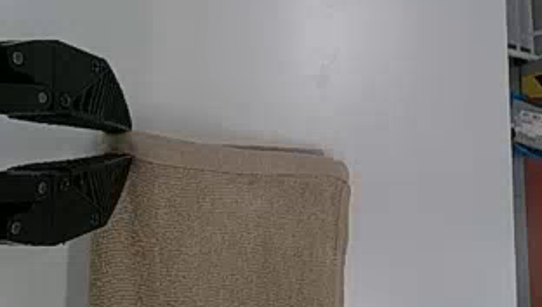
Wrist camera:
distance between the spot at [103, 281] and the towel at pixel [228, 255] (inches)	2.9
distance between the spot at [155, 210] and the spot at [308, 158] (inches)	4.2
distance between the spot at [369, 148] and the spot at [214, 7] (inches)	6.3
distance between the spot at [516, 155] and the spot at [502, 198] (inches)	68.5
